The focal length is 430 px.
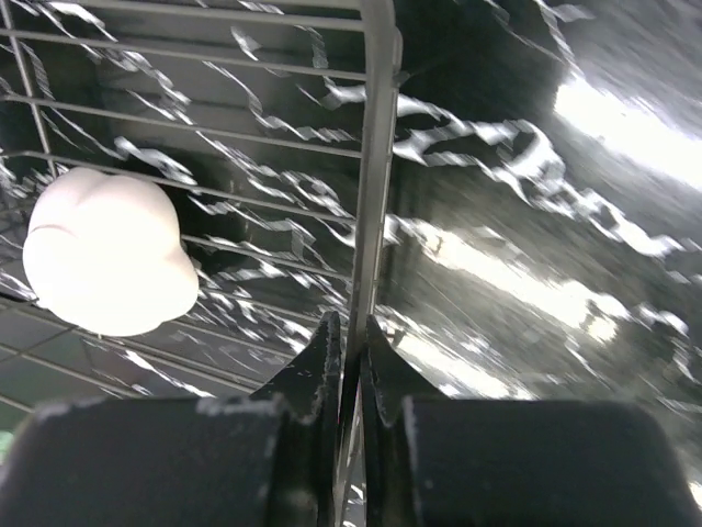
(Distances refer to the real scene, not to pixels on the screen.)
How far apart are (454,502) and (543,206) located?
17.4cm

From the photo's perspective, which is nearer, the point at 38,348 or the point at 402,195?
the point at 402,195

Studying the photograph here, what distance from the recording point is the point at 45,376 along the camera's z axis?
402mm

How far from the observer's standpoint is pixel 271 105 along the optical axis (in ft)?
0.660

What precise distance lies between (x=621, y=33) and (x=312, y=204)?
0.472 feet

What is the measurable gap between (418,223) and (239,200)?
0.098m

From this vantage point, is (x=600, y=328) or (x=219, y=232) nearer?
(x=600, y=328)

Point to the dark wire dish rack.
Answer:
(378,132)

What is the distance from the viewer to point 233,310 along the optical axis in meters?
0.276

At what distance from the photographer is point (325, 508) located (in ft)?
0.287

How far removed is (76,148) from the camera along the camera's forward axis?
0.833 feet

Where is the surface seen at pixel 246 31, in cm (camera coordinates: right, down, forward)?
(-4.8, -10.5, 18.8)

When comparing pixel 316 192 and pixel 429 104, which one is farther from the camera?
pixel 316 192

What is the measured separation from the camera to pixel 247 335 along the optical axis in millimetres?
284

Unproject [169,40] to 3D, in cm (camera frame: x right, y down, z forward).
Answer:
(-8.8, -10.8, 20.2)

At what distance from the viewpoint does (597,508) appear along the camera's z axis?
0.093 feet

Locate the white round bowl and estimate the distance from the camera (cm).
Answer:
[104, 264], 21.4 cm

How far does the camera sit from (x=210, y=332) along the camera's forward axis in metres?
0.293

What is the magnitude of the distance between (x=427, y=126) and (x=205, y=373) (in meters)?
0.239
